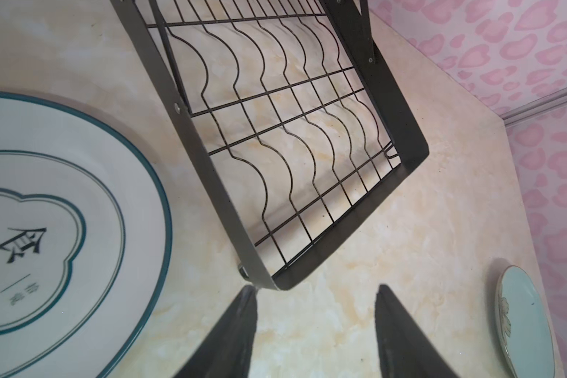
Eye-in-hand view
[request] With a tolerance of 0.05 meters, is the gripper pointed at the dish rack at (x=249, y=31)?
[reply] No.
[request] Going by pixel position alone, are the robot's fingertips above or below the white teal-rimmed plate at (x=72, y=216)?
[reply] Below.
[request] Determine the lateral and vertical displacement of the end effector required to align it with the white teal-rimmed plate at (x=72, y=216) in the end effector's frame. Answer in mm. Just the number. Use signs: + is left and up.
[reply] +175, -27
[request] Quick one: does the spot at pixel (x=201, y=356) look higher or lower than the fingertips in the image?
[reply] Lower.
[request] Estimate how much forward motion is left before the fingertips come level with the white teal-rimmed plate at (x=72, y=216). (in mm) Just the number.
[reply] 82
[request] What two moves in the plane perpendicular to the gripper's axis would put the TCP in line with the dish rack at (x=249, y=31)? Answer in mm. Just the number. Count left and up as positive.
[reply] +78, +85
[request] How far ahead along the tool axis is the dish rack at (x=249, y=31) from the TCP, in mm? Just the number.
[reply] 284
